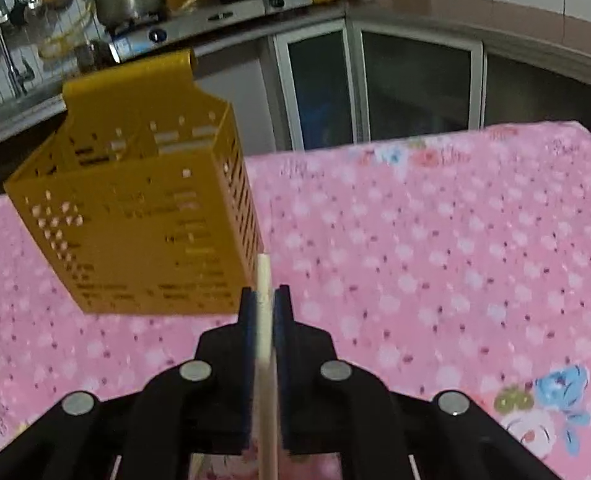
[request] How far is it from the surface at (516,357) over to the surface at (383,191)? In centimetres, please.
[reply] About 19.8 centimetres.
[request] How much distance separates the camera from the surface at (465,114)? In centimetres, please.
[reply] About 100.4 centimetres.
[request] What's the range from the camera to the surface at (383,191)? In centimetres, please.
[reply] About 35.0 centimetres.
[request] Range to the surface at (80,187)? In centimetres, please.
[reply] About 19.5 centimetres.
[request] Answer this for the image: the surface at (331,420) closer to the camera than the surface at (318,472)? (Y/N)
[reply] Y.
